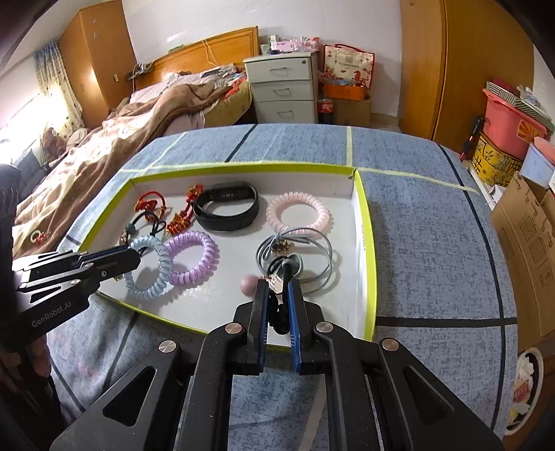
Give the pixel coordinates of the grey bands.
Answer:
(326, 256)

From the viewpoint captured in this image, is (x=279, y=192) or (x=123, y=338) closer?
(x=123, y=338)

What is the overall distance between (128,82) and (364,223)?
253.8 cm

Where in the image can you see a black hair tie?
(285, 277)

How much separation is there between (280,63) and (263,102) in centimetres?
29.3

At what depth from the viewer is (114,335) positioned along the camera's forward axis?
13.1cm

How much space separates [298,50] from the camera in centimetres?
100.4

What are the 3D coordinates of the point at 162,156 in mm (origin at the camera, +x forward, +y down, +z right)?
(323, -136, -202)

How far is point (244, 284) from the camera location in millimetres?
139

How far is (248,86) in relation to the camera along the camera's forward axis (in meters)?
1.082

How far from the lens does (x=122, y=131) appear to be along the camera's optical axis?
790 mm

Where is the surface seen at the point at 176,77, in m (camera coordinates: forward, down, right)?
(1.290, -1.303, -0.834)

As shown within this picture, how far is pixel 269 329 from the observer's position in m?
0.128

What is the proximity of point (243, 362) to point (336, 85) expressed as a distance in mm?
1530

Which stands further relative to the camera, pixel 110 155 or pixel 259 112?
pixel 259 112

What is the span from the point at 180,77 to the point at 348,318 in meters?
1.922

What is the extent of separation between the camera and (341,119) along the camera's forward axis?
1311mm

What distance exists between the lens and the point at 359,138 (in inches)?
10.33

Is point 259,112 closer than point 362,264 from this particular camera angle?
No
